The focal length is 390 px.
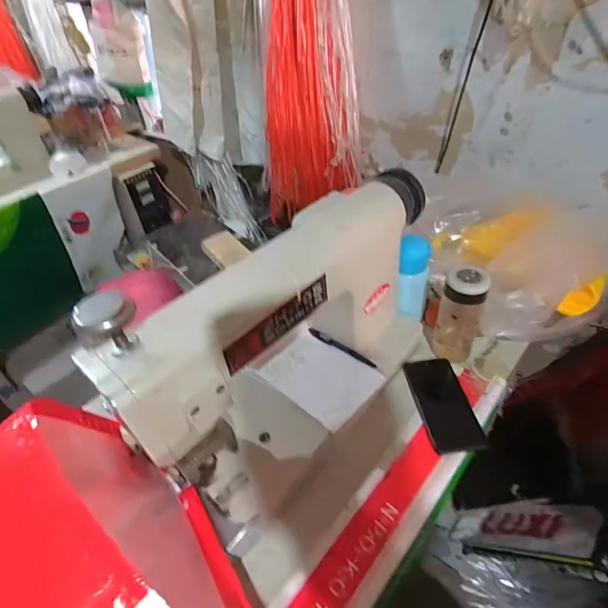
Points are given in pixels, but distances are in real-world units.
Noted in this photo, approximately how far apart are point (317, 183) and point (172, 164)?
1.09 m

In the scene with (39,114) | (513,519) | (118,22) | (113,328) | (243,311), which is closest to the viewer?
(113,328)

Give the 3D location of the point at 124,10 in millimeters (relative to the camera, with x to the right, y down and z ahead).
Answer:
(-706, -1152, 1538)

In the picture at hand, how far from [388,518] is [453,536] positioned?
0.70m

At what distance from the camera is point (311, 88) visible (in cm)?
95.4

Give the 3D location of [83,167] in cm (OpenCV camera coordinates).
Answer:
(-79.9, -49.4, 142.0)

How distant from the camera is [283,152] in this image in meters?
1.05

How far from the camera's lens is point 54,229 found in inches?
55.08

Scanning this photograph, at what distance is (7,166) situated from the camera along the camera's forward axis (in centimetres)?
140.8

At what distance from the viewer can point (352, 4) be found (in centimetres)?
88.7

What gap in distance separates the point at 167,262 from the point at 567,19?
128.7 cm

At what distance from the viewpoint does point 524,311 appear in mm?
588

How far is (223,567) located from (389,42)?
104.2cm

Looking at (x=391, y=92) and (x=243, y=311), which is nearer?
(x=243, y=311)

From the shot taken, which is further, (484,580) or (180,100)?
(180,100)

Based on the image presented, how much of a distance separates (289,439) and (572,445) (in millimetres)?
861

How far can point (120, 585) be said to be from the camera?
0.29m

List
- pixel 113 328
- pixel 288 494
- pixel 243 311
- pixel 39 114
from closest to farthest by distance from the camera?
1. pixel 113 328
2. pixel 243 311
3. pixel 288 494
4. pixel 39 114

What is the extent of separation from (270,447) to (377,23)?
3.034 ft

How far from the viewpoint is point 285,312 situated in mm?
460

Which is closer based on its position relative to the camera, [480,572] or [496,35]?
[496,35]

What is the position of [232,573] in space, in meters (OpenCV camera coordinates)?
(-0.078, 0.291, 0.422)

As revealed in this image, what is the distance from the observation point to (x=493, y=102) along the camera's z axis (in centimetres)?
84.4
